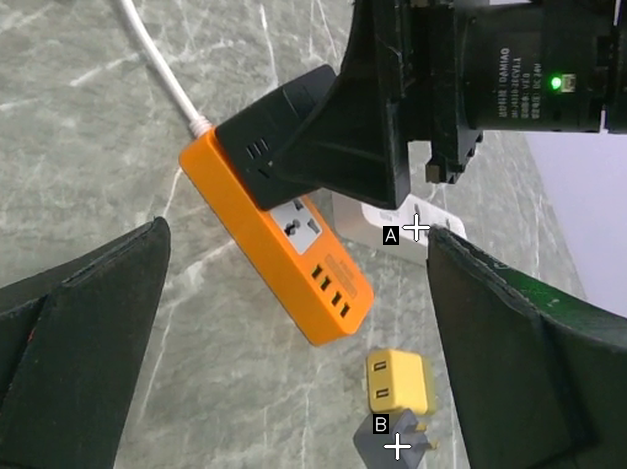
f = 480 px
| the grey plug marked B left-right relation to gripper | right |
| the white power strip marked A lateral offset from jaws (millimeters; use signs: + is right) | 91 |
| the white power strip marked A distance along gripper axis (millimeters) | 153 |
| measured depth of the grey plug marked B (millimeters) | 290 |
